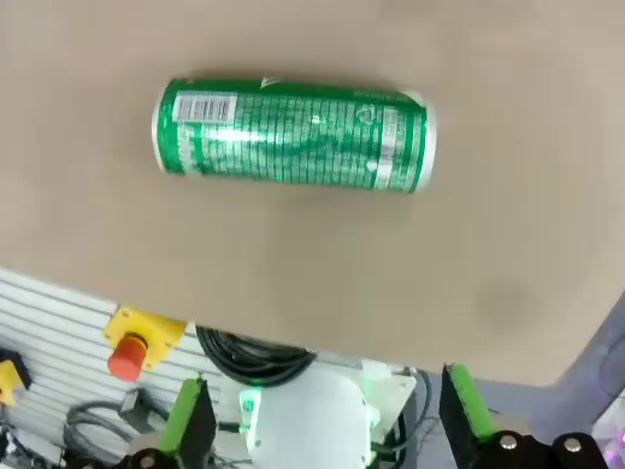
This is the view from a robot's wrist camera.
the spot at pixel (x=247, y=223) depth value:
27.5 centimetres
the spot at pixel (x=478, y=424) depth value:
10.0 centimetres
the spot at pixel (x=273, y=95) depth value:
19.5 centimetres
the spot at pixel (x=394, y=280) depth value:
29.0 centimetres
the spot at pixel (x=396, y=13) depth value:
20.8 centimetres
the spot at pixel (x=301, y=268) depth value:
28.9 centimetres
